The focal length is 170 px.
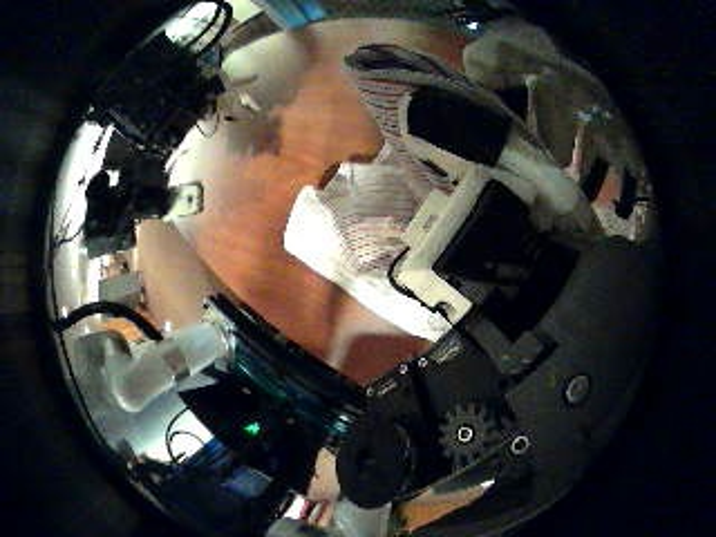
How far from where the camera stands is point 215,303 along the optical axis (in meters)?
0.329

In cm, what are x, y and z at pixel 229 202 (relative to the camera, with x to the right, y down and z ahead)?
(-19.2, -9.6, 21.6)

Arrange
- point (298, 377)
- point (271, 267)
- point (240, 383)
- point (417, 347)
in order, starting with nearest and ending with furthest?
point (417, 347)
point (271, 267)
point (298, 377)
point (240, 383)

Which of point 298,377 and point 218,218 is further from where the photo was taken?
point 298,377

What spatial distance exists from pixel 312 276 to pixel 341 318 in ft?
0.191

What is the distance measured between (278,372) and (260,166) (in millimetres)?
378

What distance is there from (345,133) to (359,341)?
0.236m

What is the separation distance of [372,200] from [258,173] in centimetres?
17.1

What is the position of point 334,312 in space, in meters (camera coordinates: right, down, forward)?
(-0.021, 0.054, 0.185)

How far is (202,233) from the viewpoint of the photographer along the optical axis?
0.244 metres

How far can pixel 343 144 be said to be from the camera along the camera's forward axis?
161 mm

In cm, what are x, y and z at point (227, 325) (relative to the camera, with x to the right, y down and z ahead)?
(-28.4, 13.9, 31.1)

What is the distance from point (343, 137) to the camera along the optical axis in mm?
160

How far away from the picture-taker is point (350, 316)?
0.592 ft

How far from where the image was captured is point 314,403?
284mm

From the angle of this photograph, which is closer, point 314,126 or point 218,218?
point 314,126

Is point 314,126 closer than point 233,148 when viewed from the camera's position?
Yes

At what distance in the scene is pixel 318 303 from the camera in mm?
189

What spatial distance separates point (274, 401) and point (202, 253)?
0.380m

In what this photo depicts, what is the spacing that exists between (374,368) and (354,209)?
178 mm

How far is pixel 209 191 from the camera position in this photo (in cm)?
23.1

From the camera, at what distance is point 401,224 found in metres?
0.138

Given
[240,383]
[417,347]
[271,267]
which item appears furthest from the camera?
[240,383]
